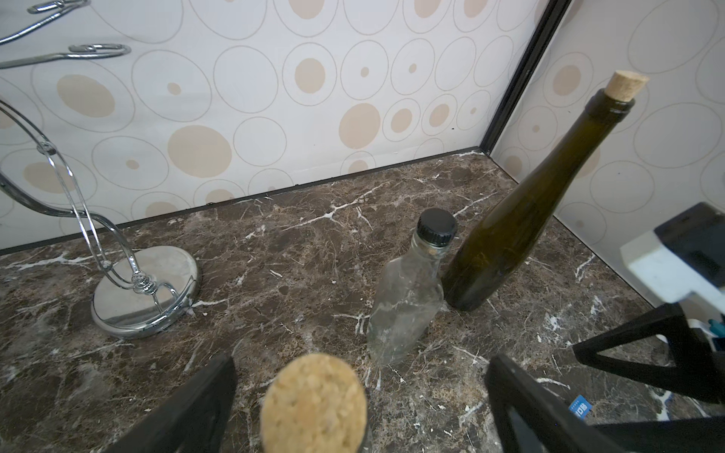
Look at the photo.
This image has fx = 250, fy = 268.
Prompt: Is the surface at (294, 244) less than 8 in away from where the picture was taken? Write 1 for yes and 0 for no.
Response: 0

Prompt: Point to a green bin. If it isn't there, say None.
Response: None

Prompt: Does the cork at (314, 404) lie beyond 4 in of the camera? Write 1 for yes and 0 for no. If it isn't there, say None.
Response: 0

